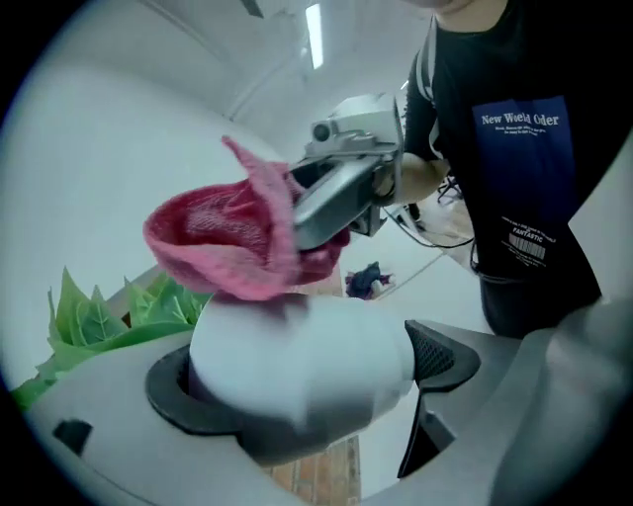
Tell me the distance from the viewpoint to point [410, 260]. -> roughly 0.737 m
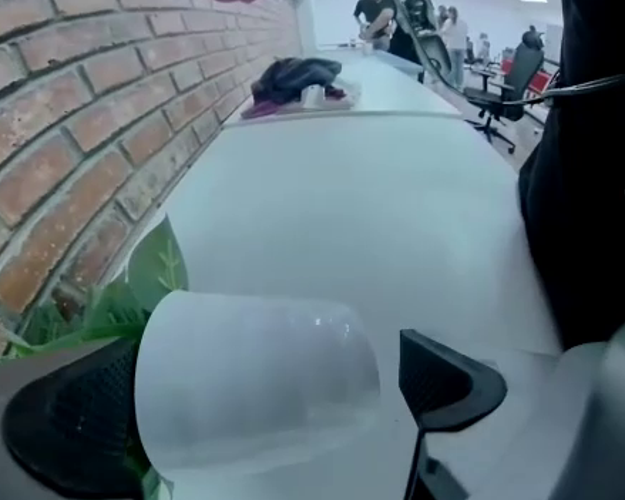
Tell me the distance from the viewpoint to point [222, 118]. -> roughly 0.490 m
